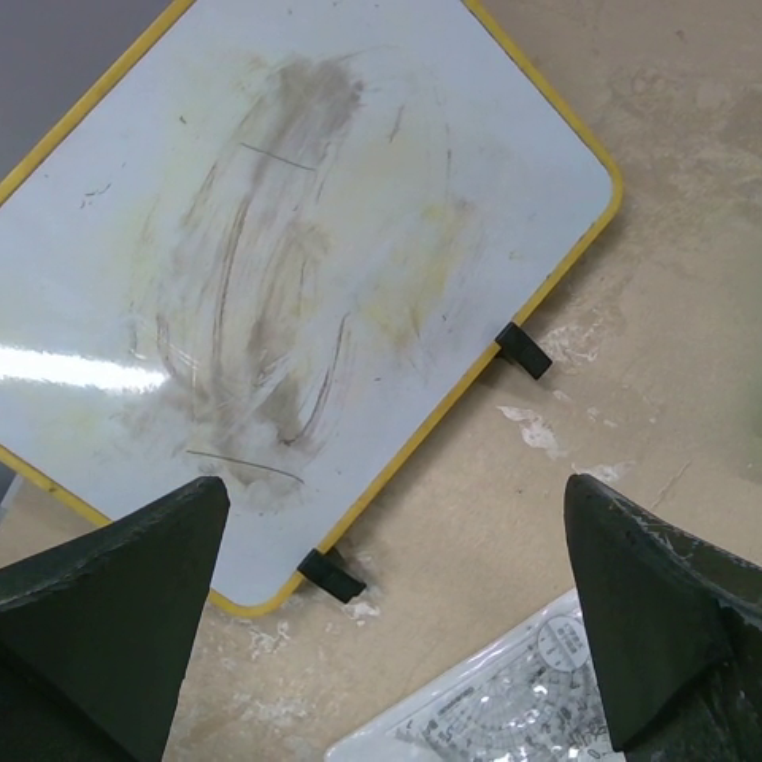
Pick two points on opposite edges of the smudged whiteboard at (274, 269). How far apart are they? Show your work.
Real size ~ 20.5 cm
Opposite edges: (90, 111), (442, 413)
Apparent size = sqrt((442 - 90)**2 + (413 - 111)**2) = 464 px
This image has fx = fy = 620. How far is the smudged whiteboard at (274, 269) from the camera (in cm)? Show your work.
Distance = focal length * real size / apparent size = 620 * 20.5 / 464 = 27.4 cm
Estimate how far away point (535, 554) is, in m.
0.311
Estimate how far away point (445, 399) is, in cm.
31.3
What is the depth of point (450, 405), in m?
0.315
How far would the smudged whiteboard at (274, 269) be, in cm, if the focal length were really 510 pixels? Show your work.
Distance = focal length * real size / apparent size = 510 * 20.5 / 464 = 22.5 cm
